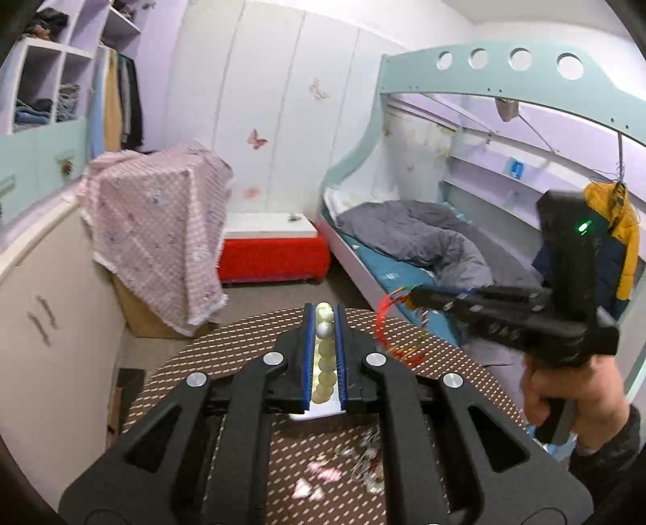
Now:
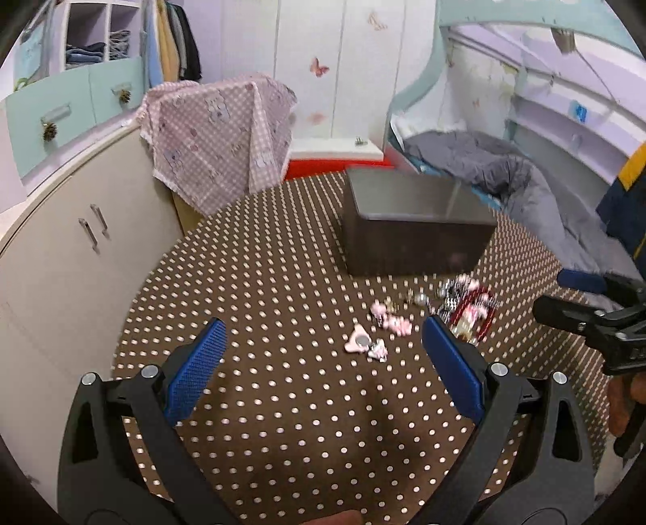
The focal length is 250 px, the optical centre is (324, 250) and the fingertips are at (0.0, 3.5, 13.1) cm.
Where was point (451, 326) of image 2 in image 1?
[371, 471]
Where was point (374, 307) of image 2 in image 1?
[311, 465]
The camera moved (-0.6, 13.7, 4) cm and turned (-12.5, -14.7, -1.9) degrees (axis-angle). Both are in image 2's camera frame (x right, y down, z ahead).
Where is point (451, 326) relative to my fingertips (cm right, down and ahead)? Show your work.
Same point in image 1: (371, 471)
Lens distortion: too large to triangulate
Depth by eye: about 17.6 cm
Right of the camera: about 10.3 cm
Down from the camera: about 6.1 cm
From the fingertips = (right, down, depth) - fingertips = (10.3, 6.1, 17.6) - (0.0, 3.5, 13.1) = (10.3, 2.6, 4.5) cm
Would closing now pinch that exact spot? no
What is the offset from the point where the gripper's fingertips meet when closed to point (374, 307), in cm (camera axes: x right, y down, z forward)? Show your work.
Same point in image 1: (311, 465)
Lens distortion: too large to triangulate
Depth by eye: about 19.5 cm
Right of the camera: about 4.1 cm
Down from the camera: about 4.6 cm
From the fingertips = (right, down, depth) - fingertips = (4.1, 4.6, 19.5) - (0.0, 3.5, 13.1) = (4.1, 1.1, 6.4) cm
Would closing now pinch that exact spot? no
